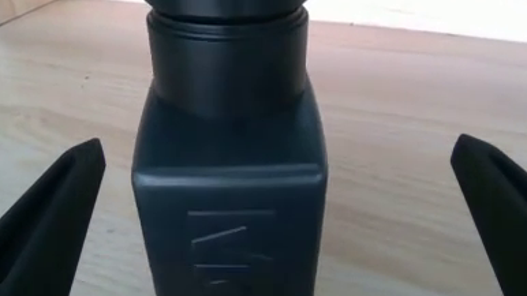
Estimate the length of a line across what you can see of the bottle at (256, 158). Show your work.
True size ≈ 3.2 cm
Endpoints: (134, 158), (326, 158)
Size in the image = 326 − 134 = 192 px
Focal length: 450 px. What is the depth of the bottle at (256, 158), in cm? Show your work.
Distance from the camera = focal length × true size ÷ size in the image = 450 × 3.2 ÷ 192 = 7.5 cm
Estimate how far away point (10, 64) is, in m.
0.344
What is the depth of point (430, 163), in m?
0.233
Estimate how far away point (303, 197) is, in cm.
7.2
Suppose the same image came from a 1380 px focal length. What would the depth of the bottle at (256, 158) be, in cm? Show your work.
Distance from the camera = focal length × true size ÷ size in the image = 1380 × 3.2 ÷ 192 = 23.0 cm
